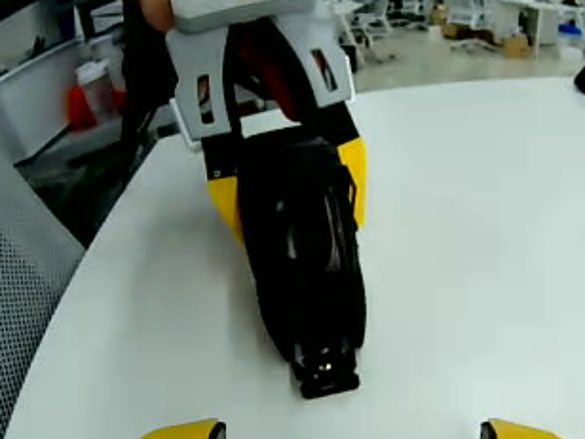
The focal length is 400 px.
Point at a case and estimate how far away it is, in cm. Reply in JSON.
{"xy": [306, 255], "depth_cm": 15.6}
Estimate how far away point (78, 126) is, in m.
1.017
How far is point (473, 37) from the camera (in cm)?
433.1
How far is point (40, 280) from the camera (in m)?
0.239
